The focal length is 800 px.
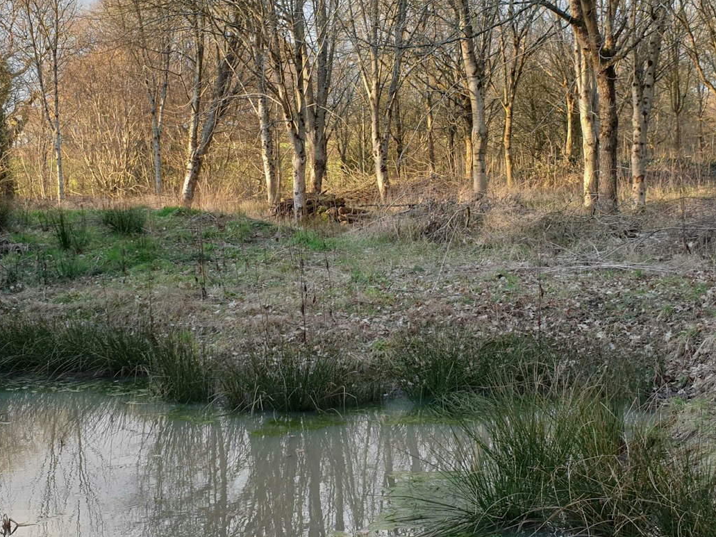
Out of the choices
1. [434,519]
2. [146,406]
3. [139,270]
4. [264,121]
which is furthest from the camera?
[264,121]

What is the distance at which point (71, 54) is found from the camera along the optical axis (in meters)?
25.3

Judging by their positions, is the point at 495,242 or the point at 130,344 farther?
the point at 495,242

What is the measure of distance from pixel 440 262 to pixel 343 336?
416 centimetres

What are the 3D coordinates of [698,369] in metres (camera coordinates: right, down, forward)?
(2.78, 0.82, 6.77)

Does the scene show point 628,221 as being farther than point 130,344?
Yes

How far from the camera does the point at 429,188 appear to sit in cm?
1701

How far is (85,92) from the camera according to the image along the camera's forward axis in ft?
90.4

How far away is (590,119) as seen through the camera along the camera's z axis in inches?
594

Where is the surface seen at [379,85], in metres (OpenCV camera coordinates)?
(0.50, -4.40, 19.04)

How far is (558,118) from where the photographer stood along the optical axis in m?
28.3

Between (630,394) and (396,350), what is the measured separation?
7.13 feet

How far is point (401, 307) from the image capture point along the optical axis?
9.14 meters

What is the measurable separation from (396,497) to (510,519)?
90cm

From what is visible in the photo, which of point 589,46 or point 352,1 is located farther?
point 352,1

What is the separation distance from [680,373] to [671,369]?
5.0 inches

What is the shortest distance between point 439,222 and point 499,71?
15273 mm

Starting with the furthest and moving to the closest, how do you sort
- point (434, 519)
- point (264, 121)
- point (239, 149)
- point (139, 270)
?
point (239, 149)
point (264, 121)
point (139, 270)
point (434, 519)

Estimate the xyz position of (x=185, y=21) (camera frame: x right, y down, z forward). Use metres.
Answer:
(-4.68, -6.70, 21.08)

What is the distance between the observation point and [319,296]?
951 cm

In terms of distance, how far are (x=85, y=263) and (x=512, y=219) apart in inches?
272

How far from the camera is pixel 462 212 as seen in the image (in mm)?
14325

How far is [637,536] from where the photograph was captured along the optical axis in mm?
4240
